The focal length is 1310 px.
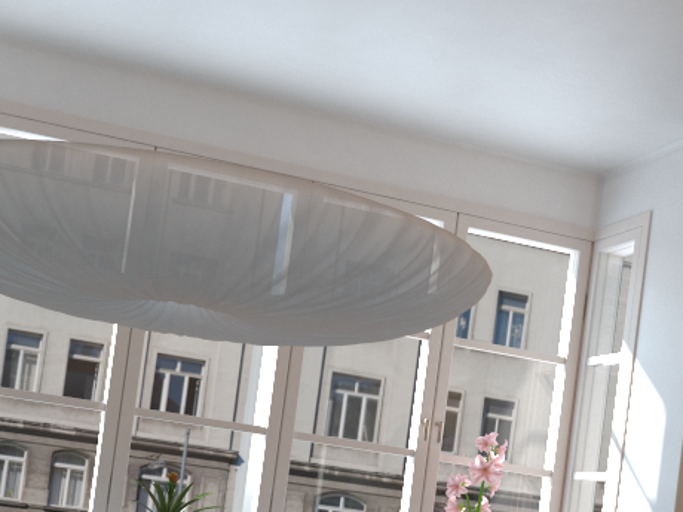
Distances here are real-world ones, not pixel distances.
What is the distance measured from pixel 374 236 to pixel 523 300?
54007mm

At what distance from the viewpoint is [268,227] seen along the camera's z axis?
2.58 metres

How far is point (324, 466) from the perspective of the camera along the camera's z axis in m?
55.3

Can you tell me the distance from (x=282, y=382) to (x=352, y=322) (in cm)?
267

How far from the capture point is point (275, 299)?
112 inches

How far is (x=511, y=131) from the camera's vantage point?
583 centimetres

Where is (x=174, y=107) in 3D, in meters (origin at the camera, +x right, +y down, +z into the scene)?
(-0.70, -0.61, 5.70)

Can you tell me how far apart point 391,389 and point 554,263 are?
28.8ft

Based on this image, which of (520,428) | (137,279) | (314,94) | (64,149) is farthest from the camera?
(520,428)

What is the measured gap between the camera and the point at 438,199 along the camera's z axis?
600 centimetres

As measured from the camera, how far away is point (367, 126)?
235 inches

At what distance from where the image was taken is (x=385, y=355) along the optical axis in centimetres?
5622

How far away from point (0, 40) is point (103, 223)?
3161 millimetres

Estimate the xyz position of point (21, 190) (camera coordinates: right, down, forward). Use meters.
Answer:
(-0.61, -0.12, 2.58)

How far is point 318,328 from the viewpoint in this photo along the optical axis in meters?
3.09

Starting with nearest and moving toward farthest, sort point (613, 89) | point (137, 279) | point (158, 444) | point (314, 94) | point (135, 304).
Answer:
point (137, 279) → point (135, 304) → point (613, 89) → point (314, 94) → point (158, 444)

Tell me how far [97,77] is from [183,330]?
246 centimetres

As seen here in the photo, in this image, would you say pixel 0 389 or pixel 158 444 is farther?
pixel 158 444

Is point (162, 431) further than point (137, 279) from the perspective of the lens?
Yes

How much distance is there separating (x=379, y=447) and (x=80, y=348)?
5517cm

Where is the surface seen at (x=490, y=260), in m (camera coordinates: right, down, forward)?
(6.37, 0.21, 56.70)

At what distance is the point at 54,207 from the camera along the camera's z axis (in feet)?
8.49

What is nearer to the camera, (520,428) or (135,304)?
(135,304)
